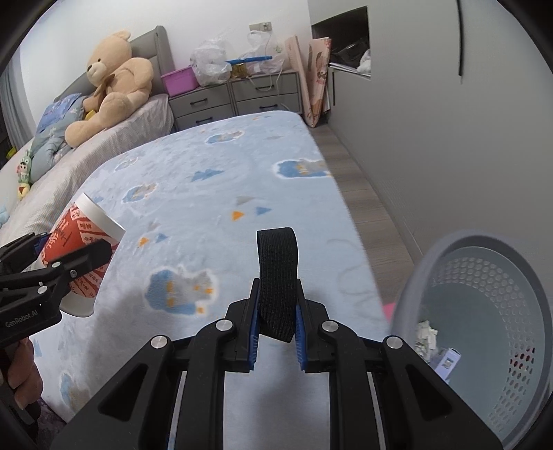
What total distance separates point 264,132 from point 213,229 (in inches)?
10.65

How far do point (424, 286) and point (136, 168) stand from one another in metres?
0.564

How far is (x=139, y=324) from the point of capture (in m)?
0.164

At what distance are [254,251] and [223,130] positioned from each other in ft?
1.222

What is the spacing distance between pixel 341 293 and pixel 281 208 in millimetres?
120

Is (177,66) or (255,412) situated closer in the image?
(255,412)

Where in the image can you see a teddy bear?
(114,80)

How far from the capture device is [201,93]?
3.860 ft

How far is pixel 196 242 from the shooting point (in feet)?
0.744

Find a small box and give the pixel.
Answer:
(448, 363)

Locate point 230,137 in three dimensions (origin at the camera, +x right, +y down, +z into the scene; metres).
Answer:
(-0.099, -0.199, 0.413)

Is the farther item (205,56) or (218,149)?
(205,56)

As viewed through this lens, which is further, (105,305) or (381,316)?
(105,305)

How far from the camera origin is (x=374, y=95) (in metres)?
0.692

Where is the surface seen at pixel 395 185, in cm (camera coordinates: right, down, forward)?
(46.5, -18.2, 73.0)

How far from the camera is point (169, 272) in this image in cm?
20.3

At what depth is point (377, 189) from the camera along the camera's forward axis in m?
0.891

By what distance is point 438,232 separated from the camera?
501 mm

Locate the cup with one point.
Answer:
[93,215]

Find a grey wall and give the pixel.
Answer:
[449, 138]

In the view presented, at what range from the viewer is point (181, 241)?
23.1 centimetres

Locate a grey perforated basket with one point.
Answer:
[484,277]
